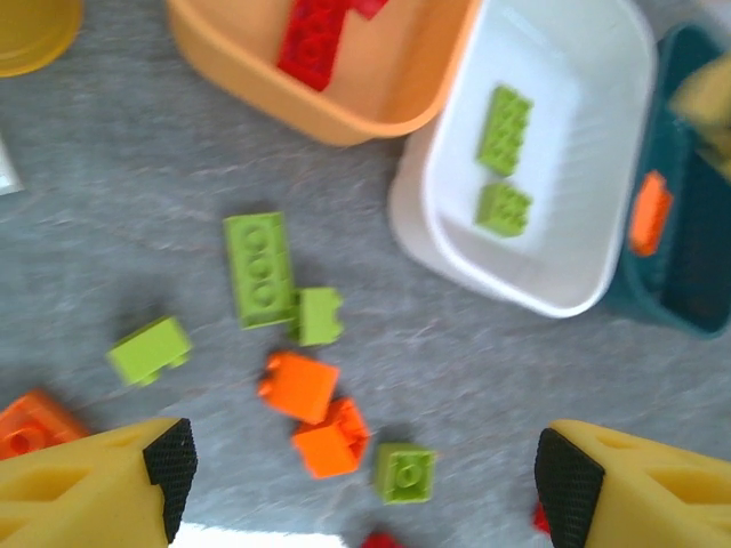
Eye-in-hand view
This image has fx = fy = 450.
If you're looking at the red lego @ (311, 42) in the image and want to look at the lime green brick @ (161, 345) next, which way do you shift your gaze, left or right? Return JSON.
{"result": "left"}

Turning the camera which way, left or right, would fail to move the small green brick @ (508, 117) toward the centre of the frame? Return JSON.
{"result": "left"}

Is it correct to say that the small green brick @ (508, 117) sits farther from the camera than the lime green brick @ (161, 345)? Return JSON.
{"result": "yes"}

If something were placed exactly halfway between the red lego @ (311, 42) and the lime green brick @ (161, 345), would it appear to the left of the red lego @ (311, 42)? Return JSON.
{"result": "yes"}

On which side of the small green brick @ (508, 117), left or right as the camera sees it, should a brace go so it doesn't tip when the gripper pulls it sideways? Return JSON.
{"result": "left"}

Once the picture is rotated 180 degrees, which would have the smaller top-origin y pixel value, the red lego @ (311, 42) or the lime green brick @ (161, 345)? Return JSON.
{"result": "the lime green brick"}

